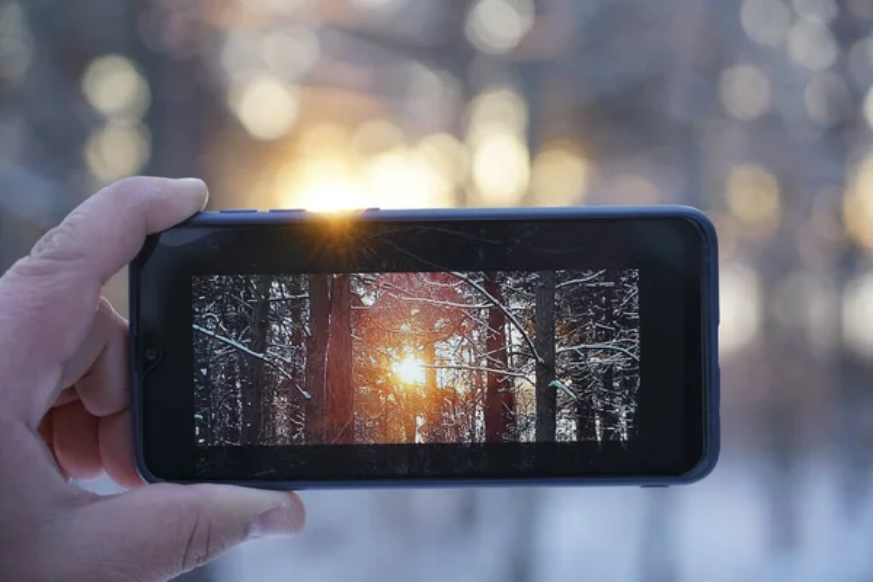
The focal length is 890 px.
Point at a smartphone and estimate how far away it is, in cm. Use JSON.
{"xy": [427, 347], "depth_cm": 24.2}
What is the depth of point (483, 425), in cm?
24.0
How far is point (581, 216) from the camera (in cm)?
23.7
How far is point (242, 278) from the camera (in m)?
0.238
